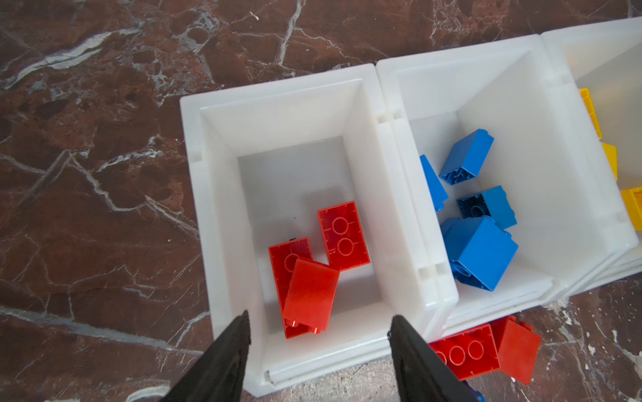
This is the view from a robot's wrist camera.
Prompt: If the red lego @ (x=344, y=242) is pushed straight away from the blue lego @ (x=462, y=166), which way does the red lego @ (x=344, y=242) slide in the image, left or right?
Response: left

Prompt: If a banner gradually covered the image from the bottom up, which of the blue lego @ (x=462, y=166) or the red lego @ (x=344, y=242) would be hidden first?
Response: the red lego

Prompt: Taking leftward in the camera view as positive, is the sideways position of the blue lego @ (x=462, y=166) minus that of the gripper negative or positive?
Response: negative

